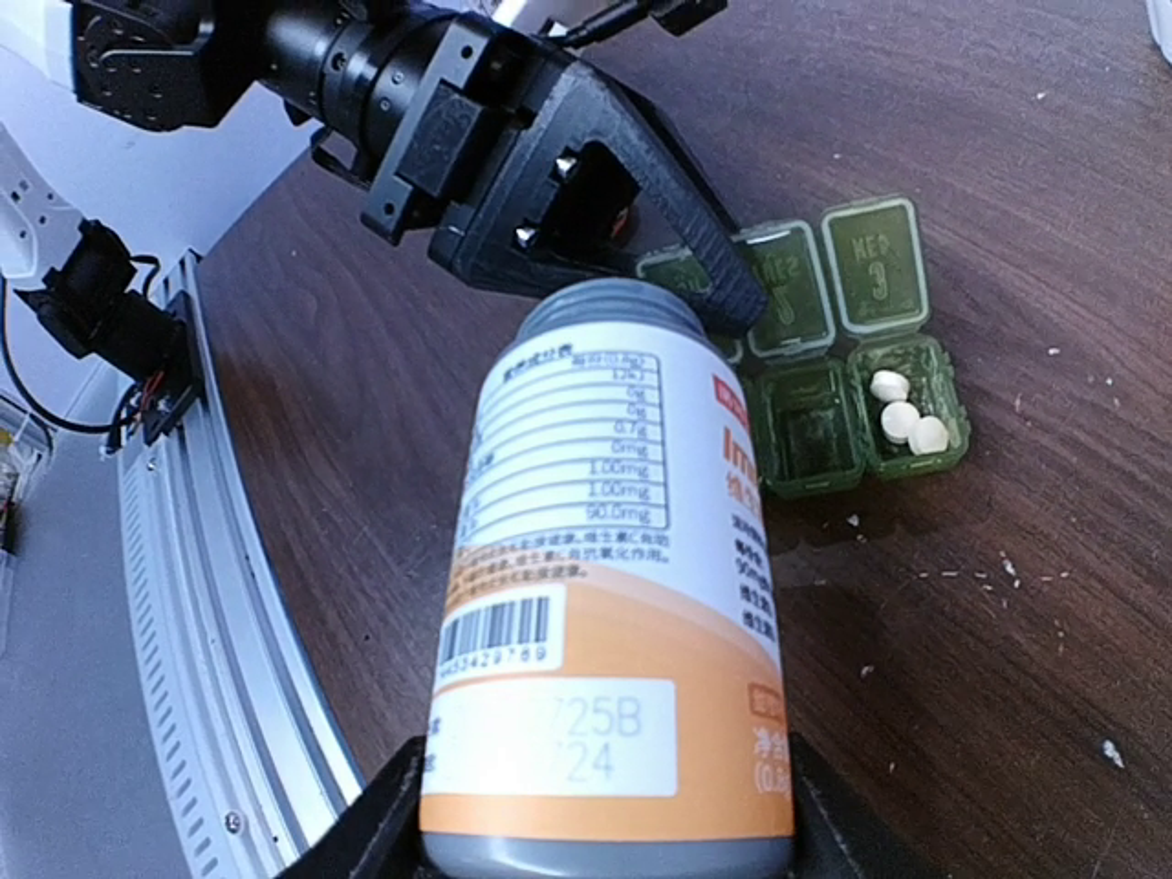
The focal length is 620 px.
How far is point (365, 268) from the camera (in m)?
0.360
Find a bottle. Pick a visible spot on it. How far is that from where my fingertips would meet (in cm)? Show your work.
Where the fingertips would meet: pixel (604, 767), depth ~ 9.2 cm
Bottle: pixel (608, 742), depth ~ 6.1 cm
Ahead = object depth - fingertip depth = 6.1 - 9.2 = -3.1 cm
Right of the fingertips ~ 0.0 cm
Down from the fingertips ~ -2.2 cm
Distance = sqrt(ahead**2 + right**2 + down**2) = sqrt((-3.1)**2 + 0.0**2 + (-2.2)**2) = 3.8 cm
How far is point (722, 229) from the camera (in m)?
0.152
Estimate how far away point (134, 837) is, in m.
0.223
